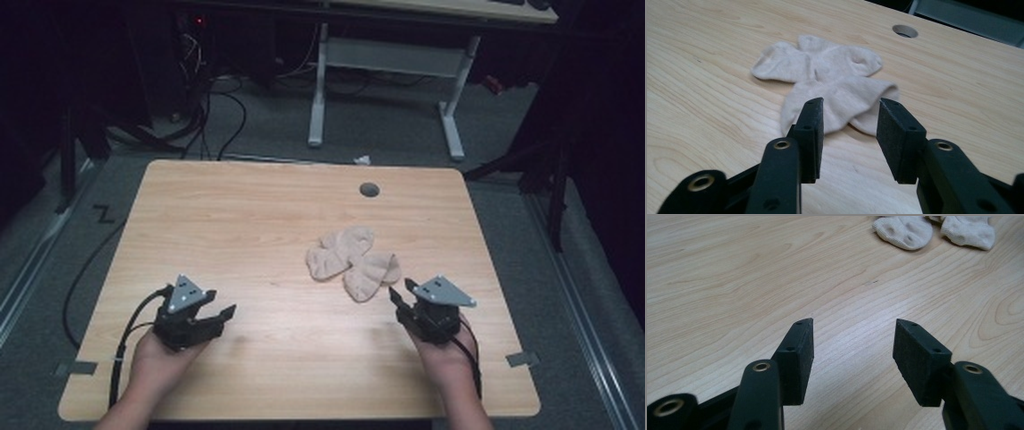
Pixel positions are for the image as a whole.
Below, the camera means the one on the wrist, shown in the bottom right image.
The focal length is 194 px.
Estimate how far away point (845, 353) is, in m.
0.161
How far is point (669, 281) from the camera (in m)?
0.204
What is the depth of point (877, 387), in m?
0.146
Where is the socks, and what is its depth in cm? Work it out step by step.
Location: (905, 231)
Endpoints: (876, 233), (932, 233)
Span in pixels = 932 - 876 = 56 px
Real span ≈ 7.1 cm
Distance from the camera = focal length × real span / span in pixels = 194 × 7.1 / 56 = 24.6 cm
